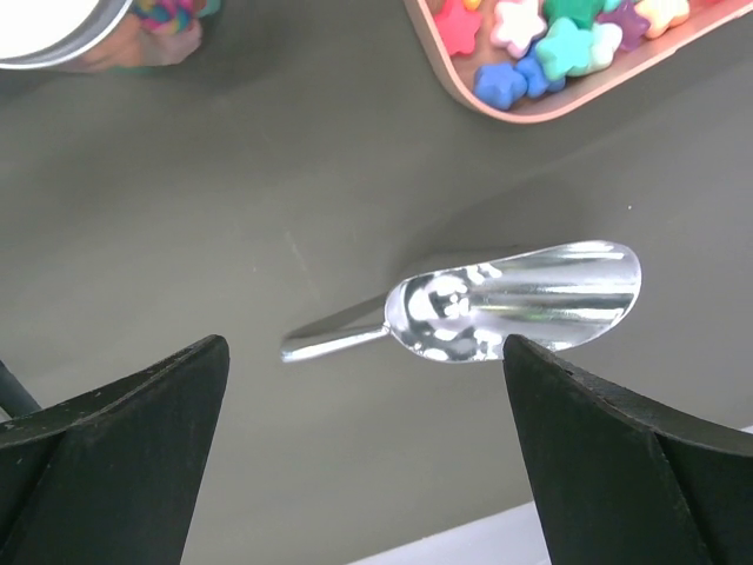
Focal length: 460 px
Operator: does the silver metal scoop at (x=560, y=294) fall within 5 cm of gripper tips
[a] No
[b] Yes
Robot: [a]
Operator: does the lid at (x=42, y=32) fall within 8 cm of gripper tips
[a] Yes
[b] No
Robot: [b]
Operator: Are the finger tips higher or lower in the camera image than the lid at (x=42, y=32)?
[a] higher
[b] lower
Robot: [b]
